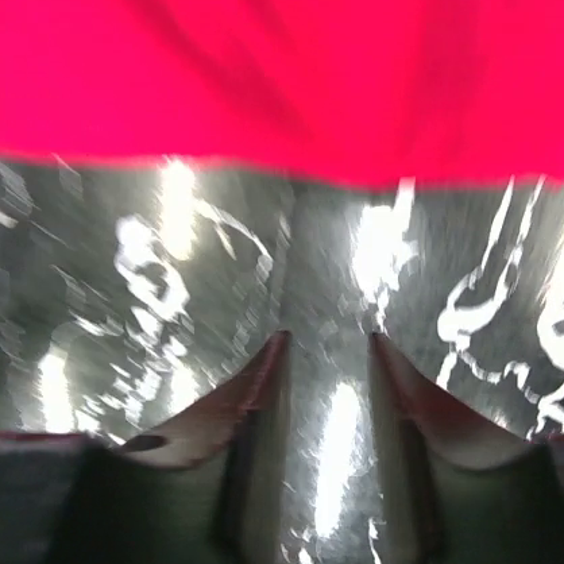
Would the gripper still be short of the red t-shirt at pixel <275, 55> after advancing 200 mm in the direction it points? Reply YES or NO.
NO
